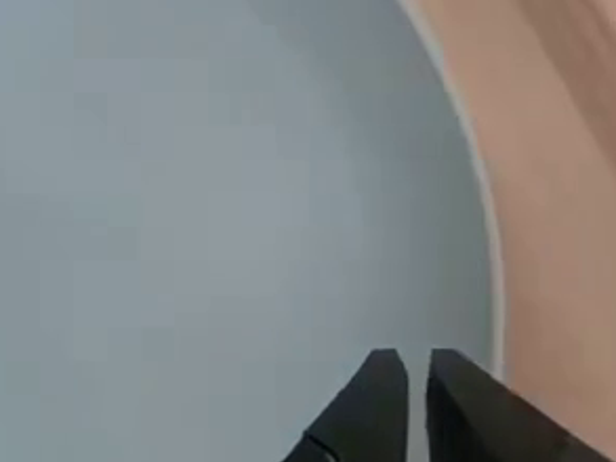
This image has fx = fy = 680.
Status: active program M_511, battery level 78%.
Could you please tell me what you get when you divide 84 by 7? Dividing 84 by 7 gives 12.
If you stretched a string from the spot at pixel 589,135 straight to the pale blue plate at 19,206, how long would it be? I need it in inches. Measured in 3D, the distance from the spot at pixel 589,135 to the pale blue plate at 19,206 is 6 inches.
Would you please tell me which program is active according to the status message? Program M_511
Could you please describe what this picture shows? A blurry close-up shows a smooth grey-blue round surface with a pale rim, resting on a light brown surface, with dark gripper fingers at the bottom edge.
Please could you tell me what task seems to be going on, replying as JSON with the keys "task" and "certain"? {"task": "the gripper is positioned over a round grey-blue surface, but the exact task is unclear", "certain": false}
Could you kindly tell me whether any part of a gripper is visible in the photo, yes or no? Yes, dark gripper fingers are visible.
